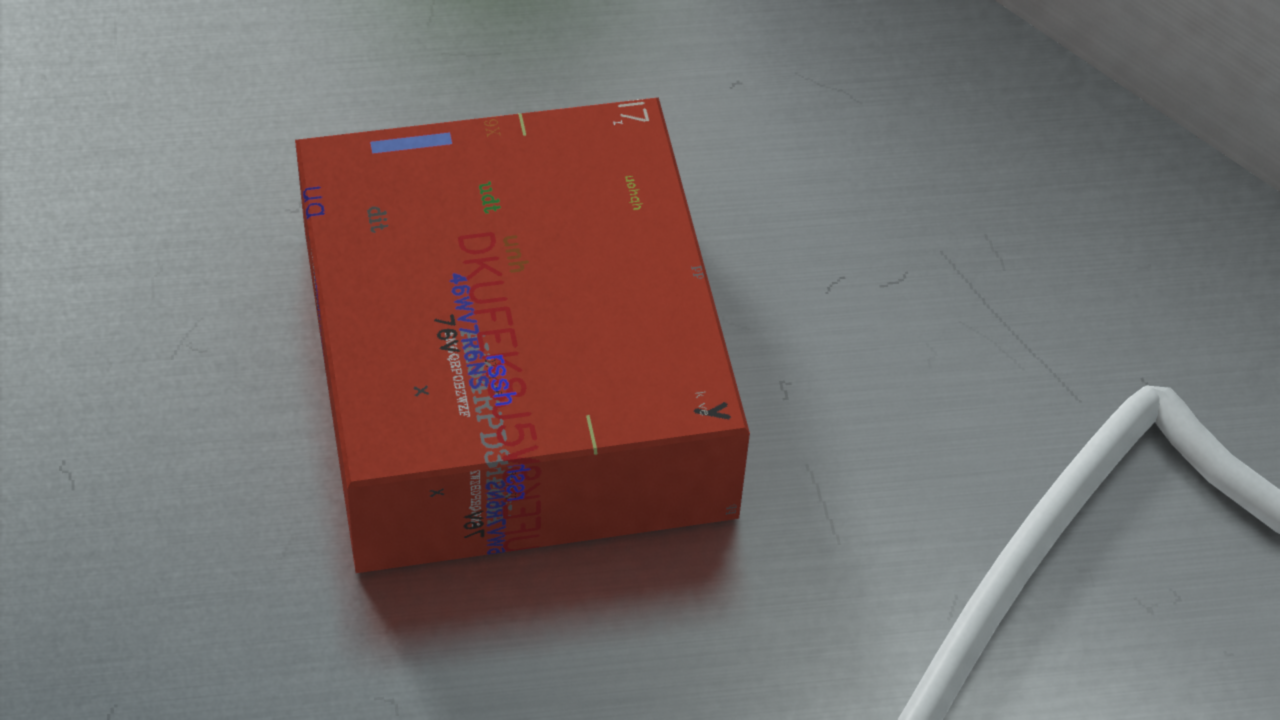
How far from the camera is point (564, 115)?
48.1 cm

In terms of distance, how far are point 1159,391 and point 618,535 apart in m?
0.11

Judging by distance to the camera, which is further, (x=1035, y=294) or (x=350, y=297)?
(x=1035, y=294)

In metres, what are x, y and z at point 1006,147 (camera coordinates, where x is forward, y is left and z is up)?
(0.520, -0.077, 0.044)

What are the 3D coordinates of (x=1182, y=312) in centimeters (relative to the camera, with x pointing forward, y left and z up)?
(49.4, -10.8, 0.9)

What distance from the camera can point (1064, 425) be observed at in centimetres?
47.6

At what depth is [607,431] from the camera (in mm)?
436

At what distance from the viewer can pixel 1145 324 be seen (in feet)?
1.61

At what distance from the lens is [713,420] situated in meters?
0.44

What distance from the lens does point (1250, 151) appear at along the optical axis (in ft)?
1.69

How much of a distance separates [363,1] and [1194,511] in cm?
20.8

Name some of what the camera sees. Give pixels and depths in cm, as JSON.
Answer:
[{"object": "box", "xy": [517, 334], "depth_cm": 44.8}]

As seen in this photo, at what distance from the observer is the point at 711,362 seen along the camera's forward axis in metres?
0.45

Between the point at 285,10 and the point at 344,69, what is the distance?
2.2 cm

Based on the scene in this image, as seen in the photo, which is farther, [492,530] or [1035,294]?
[1035,294]

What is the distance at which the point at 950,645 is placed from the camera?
438 mm

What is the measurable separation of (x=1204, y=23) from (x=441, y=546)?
0.19 m
